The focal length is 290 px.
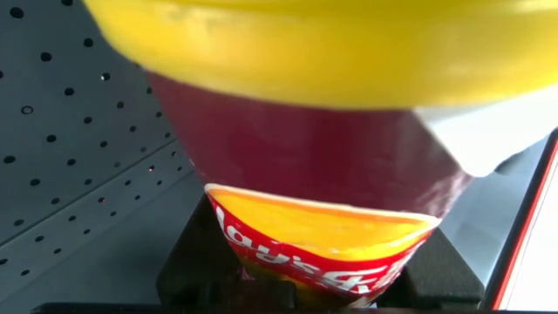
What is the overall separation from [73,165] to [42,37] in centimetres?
9.4

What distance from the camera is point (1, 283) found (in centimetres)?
22.0

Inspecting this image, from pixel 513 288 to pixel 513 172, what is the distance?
0.536 ft

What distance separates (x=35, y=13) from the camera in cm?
15.3

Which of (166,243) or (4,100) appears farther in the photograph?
(166,243)

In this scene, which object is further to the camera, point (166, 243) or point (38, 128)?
point (166, 243)

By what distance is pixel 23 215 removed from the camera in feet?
0.68

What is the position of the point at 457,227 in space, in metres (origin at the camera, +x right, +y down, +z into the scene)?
(0.184, 0.069, 0.292)

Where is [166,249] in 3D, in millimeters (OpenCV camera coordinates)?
(-112, 89, 282)

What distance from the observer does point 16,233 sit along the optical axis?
20.9 cm

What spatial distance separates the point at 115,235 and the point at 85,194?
0.06 meters

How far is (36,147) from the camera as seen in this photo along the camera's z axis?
18.8 centimetres

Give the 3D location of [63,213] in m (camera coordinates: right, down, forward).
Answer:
(-0.175, 0.043, 0.227)

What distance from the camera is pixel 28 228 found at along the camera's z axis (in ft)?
0.70

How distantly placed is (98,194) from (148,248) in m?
0.07

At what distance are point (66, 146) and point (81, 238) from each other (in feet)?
0.32

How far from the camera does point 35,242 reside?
22.3cm

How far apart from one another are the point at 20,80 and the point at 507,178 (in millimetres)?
470

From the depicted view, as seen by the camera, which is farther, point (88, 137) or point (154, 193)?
point (154, 193)

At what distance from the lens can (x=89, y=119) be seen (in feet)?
0.68

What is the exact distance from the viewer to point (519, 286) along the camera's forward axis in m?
0.26
